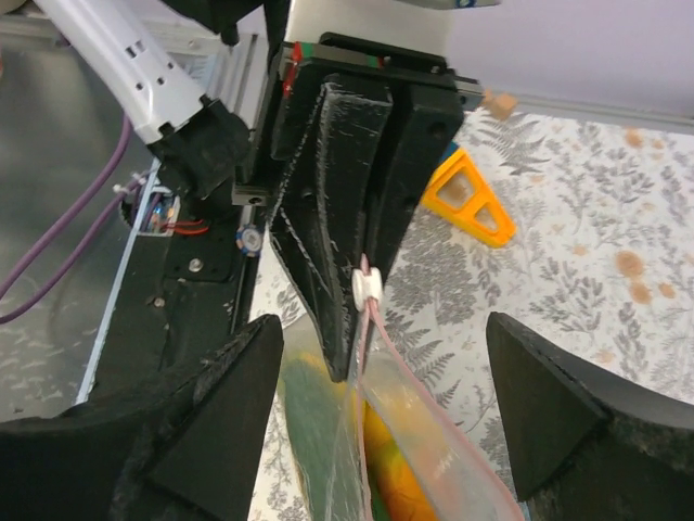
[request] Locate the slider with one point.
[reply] (365, 288)
